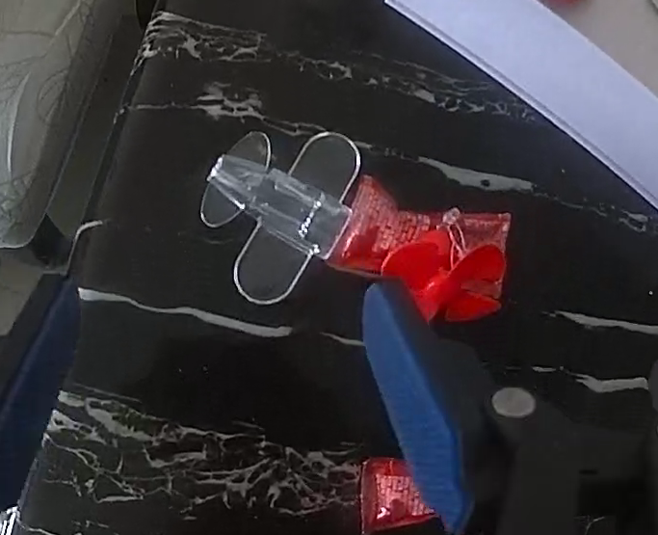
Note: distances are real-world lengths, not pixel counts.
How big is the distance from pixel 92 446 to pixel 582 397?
20.9cm

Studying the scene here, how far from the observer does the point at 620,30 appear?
0.947 feet

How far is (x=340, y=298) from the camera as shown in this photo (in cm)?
24.1

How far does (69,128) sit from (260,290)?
41.7cm

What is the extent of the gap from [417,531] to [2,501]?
0.196m

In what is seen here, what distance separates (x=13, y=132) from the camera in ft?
1.630

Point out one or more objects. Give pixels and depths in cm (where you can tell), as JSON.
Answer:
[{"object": "black marble table", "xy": [244, 43], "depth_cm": 25.3}, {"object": "small red packet", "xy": [389, 497], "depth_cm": 21.8}, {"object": "red toy fan", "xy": [460, 276], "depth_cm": 21.7}, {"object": "clear plastic holder", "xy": [277, 207]}]

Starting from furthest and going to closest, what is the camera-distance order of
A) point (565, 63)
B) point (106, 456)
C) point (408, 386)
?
point (565, 63) > point (106, 456) > point (408, 386)

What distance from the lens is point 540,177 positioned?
10.48 inches

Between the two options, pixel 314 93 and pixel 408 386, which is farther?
pixel 314 93

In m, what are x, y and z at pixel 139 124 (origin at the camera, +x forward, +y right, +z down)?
(0.239, -0.081, -0.060)

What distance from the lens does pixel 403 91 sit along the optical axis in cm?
26.2

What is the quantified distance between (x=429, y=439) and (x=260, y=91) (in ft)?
0.654

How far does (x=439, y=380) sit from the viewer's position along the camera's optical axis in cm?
8.9

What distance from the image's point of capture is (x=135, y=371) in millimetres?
222

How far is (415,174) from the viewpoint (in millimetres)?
256

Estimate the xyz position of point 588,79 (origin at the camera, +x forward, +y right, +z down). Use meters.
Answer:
(0.235, 0.117, -0.075)

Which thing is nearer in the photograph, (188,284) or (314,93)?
(188,284)
